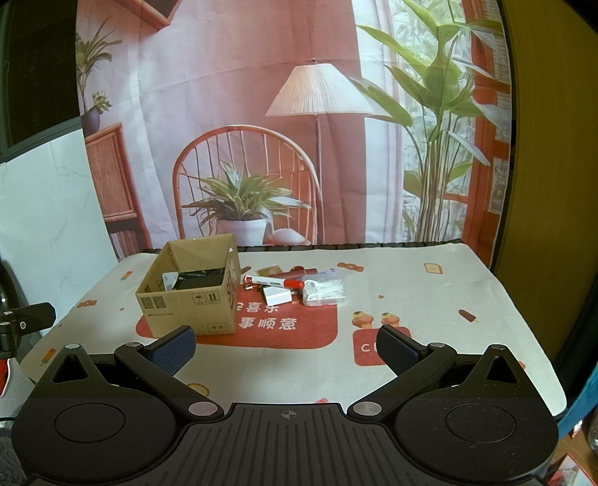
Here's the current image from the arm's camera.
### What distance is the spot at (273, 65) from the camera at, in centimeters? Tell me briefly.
Approximately 52 centimetres.

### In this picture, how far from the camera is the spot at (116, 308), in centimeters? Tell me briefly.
54 centimetres from the camera.

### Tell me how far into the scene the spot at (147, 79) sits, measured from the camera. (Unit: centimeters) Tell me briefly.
About 57 centimetres from the camera.

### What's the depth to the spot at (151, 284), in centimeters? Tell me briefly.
Around 46 centimetres.

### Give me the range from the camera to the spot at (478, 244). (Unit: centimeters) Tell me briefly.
Depth: 64 centimetres.

